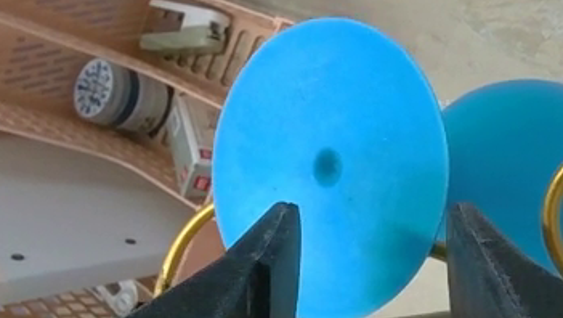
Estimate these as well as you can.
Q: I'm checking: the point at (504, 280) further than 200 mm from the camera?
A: no
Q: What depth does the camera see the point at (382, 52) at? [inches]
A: 6.4 in
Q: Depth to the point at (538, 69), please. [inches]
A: 19.4 in
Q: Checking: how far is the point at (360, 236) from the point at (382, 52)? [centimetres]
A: 4.4 cm
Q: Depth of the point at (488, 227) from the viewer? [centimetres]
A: 12.2 cm
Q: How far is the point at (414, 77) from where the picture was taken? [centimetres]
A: 15.6 cm
